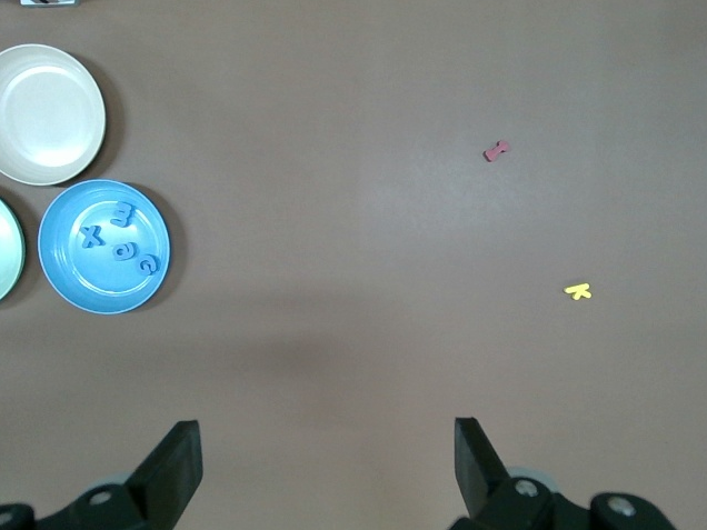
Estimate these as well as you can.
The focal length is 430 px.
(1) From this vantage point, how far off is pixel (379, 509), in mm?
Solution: I'd say 668 millimeters.
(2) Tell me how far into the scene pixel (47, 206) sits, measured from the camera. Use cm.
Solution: Approximately 66 centimeters.
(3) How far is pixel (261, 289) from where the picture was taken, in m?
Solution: Depth: 0.65 meters.
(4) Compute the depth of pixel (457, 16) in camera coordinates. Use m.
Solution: About 0.60 meters from the camera.
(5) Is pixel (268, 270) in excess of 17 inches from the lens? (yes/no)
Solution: yes
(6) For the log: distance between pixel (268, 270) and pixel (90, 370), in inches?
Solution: The distance is about 13 inches.
